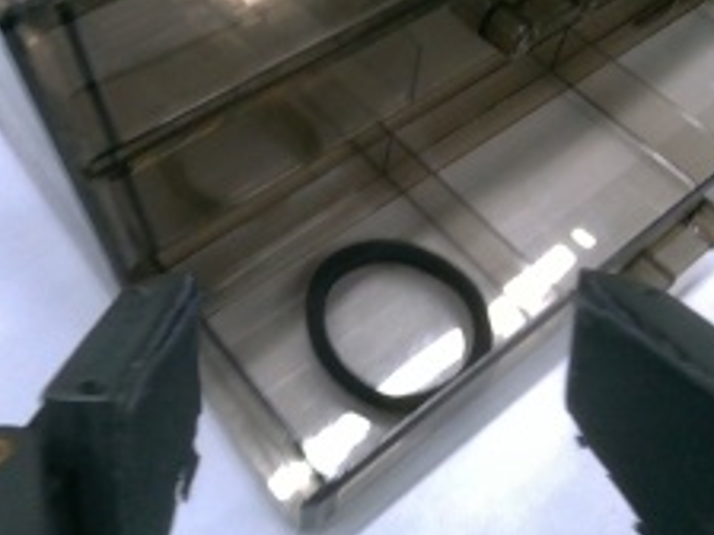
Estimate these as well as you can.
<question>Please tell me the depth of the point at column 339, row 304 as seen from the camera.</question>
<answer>Looks like 184 mm.</answer>
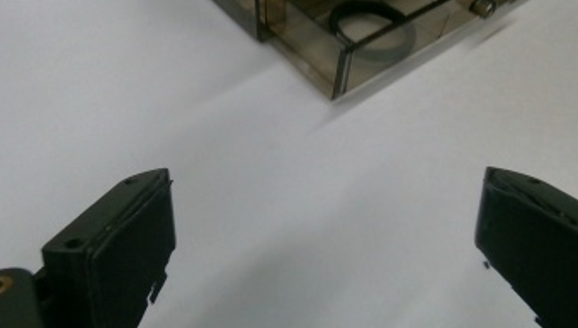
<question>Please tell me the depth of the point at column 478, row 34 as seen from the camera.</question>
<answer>Looks like 218 mm.</answer>
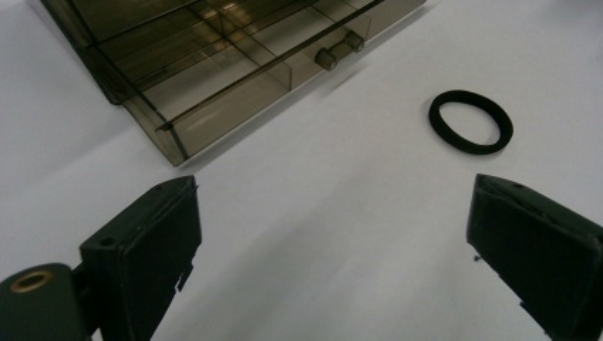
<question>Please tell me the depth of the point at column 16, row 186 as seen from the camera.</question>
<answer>Looks like 150 mm.</answer>
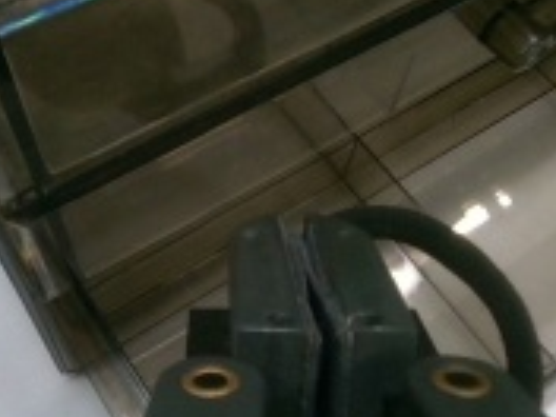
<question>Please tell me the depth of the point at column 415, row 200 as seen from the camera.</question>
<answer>Looks like 181 mm.</answer>
